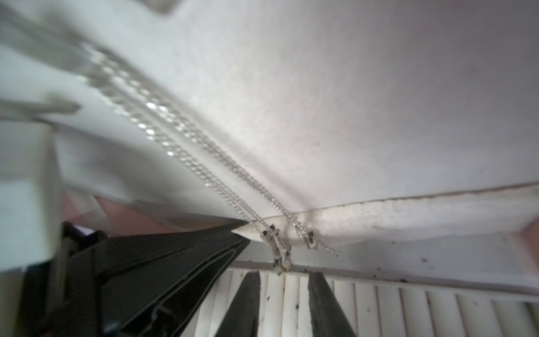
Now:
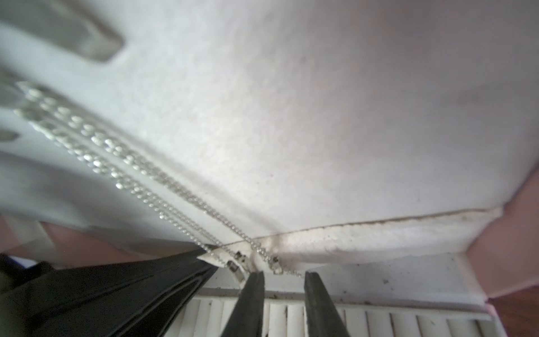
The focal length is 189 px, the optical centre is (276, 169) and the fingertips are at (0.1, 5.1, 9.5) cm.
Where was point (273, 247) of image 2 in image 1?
[306, 223]
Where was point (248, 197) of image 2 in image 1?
[289, 169]
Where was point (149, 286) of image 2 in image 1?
[192, 254]
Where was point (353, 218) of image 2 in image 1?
[397, 193]
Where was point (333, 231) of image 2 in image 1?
[373, 206]
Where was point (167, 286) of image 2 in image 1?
[207, 256]
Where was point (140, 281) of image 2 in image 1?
[183, 250]
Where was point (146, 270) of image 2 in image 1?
[188, 240]
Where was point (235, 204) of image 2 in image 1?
[274, 177]
